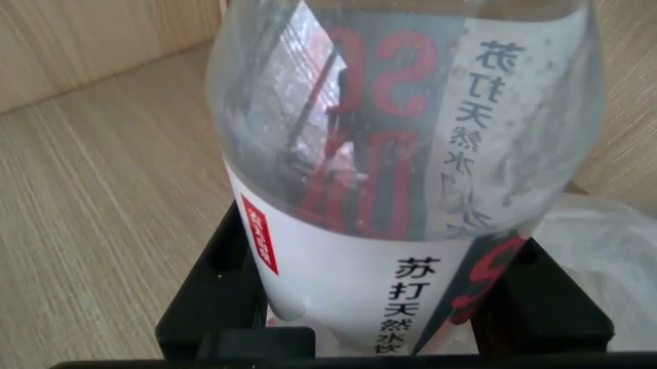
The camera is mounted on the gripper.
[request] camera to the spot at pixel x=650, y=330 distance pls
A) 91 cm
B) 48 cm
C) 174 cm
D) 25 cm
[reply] D
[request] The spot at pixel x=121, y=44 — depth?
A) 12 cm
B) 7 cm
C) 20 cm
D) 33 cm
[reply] D
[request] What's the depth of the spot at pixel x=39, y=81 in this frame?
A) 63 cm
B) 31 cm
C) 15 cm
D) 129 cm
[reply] B
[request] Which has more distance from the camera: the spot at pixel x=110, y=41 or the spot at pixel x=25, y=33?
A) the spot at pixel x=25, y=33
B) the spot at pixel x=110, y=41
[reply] B
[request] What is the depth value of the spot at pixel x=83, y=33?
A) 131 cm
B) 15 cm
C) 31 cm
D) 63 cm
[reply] C
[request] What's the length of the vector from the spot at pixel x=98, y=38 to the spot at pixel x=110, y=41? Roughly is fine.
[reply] 1 cm
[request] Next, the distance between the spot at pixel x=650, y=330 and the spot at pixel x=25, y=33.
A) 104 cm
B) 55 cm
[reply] B
